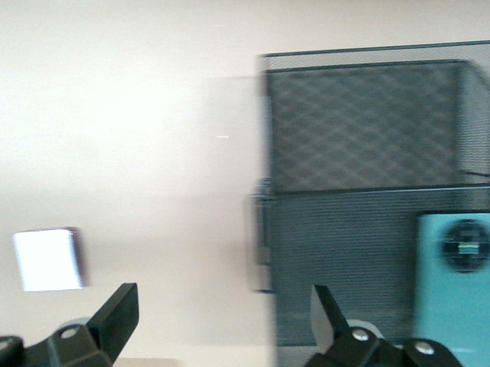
Input: Is the gripper going to be short of the long dark green slab phone at pixel (452, 283) even after moving 0.1 m in the direction it points? Yes or no?
Output: no
Input: Is the long dark green slab phone at pixel (452, 283) left or right of the gripper, and by how much?
Output: 0.185 m right
